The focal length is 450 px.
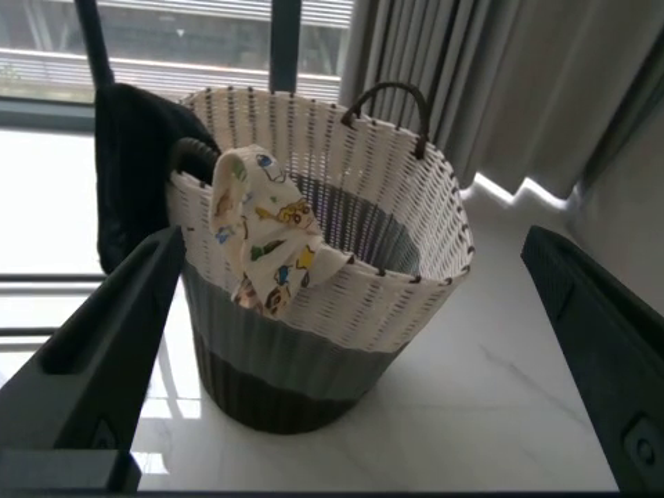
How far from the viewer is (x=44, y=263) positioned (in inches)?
38.40

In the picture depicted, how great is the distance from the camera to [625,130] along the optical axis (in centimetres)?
123.9

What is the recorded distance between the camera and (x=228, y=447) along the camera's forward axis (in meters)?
0.763

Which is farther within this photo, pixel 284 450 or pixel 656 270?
pixel 656 270

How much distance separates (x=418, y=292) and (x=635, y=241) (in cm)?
98.2

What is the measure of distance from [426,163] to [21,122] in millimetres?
1309

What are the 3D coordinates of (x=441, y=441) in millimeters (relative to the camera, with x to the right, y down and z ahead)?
(200, 352, 820)

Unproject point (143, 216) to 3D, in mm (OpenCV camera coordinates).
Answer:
(-230, -40, 537)

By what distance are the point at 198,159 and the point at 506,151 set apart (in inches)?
44.61

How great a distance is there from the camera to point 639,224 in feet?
3.805

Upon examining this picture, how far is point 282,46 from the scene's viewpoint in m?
1.256

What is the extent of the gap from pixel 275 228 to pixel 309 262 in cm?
5.2

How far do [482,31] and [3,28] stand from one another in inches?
51.52

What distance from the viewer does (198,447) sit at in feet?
2.483

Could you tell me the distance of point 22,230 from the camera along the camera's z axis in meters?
1.036

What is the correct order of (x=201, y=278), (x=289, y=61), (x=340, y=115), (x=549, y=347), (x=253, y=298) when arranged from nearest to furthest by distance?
(x=253, y=298) < (x=201, y=278) < (x=340, y=115) < (x=549, y=347) < (x=289, y=61)

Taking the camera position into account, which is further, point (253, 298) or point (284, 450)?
point (284, 450)

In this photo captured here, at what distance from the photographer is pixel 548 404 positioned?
2.974 ft

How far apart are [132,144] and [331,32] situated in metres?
0.987

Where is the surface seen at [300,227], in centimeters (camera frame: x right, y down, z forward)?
(-3.1, -2.1, 44.0)

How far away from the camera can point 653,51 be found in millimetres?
1174

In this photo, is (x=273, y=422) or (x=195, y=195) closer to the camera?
(x=195, y=195)

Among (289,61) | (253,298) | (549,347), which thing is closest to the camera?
(253,298)
